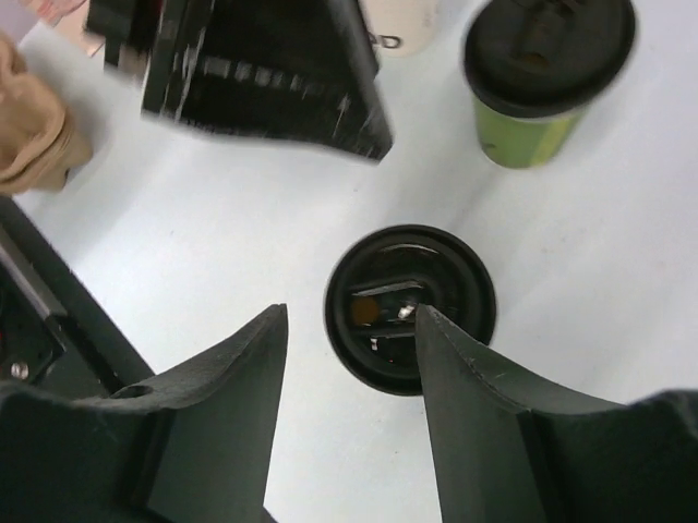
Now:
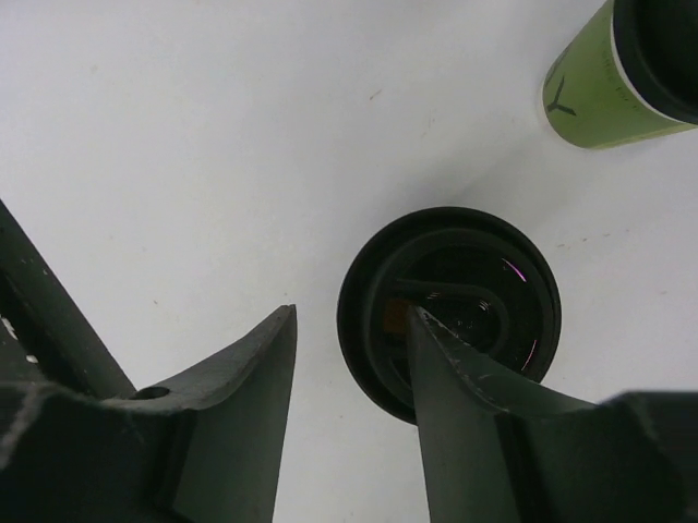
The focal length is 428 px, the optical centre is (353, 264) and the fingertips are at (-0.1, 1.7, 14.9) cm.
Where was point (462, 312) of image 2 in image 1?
[407, 294]
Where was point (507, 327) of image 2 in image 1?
[441, 297]
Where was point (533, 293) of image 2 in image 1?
[451, 266]
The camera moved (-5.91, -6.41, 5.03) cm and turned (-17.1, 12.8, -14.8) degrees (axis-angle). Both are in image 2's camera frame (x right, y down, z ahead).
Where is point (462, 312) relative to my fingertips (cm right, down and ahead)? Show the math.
In image 1: (407, 294)
Lens distortion: small
With the camera's turn undone = (407, 294) rotated by (17.1, -12.8, 14.8) degrees = (319, 166)
Shift in y = 166 − 312 = -146 px
Pixels from centre = 166 − 264 = -98 px
Depth = (focal length × move down − pixels from centre × move ahead) / shift = (428 × (-6.41) − (-98) × 5.03) / (-146) = (-2743.48 − (-492.94)) / (-146) = -2250.54 / (-146) = 15.4 cm
Right of the camera = (x − centre x) × depth / focal length = (462 − 353) × 15.4 / 428 = 3.9 cm
Down from the camera = (y − centre y) × depth / focal length = (312 − 264) × 15.4 / 428 = 1.7 cm
From the fingertips = (right, down, depth) − fingertips = (3.9, 1.7, 15.4) − (-0.1, 1.7, 14.9) = (4.0, 0.0, 0.5) cm
Would the fingertips close on that exact spot? maybe
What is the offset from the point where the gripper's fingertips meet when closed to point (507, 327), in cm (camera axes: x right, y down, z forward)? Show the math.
In image 1: (441, 297)
Lens distortion: small
With the camera's turn undone = (441, 297) rotated by (17.1, -12.8, 14.8) degrees = (350, 178)
Shift in x = 350 − 507 = -157 px
Pixels from centre = 350 − 353 = -3 px
Depth = (focal length × move right − pixels from centre × move ahead) / shift = (428 × (-5.91) − (-3) × 5.03) / (-157) = (-2529.48 − (-15.09)) / (-157) = -2514.39 / (-157) = 16.0 cm
Right of the camera = (x − centre x) × depth / focal length = (507 − 353) × 16.0 / 428 = 5.8 cm
Down from the camera = (y − centre y) × depth / focal length = (327 − 264) × 16.0 / 428 = 2.4 cm
From the fingertips = (right, down, depth) − fingertips = (5.8, 2.4, 16.0) − (-0.1, 1.7, 14.9) = (5.9, 0.7, 1.1) cm
Would the fingertips close on that exact spot? no
